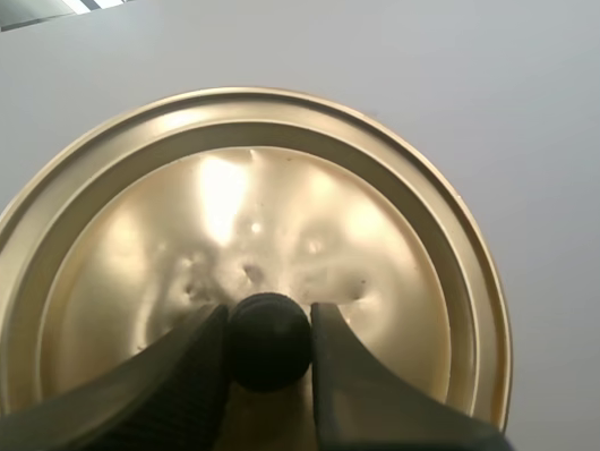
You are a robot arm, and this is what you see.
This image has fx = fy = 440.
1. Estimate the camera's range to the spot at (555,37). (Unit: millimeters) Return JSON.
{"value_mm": 323}
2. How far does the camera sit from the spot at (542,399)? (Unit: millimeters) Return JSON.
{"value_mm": 267}
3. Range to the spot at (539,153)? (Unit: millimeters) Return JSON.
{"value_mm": 303}
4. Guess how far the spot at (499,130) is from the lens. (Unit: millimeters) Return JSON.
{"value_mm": 310}
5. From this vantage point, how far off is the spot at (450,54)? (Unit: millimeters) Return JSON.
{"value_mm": 326}
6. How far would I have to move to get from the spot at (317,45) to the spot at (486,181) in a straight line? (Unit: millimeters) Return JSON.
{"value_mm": 162}
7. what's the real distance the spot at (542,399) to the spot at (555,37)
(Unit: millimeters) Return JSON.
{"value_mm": 262}
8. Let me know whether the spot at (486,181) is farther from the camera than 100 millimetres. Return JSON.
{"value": true}
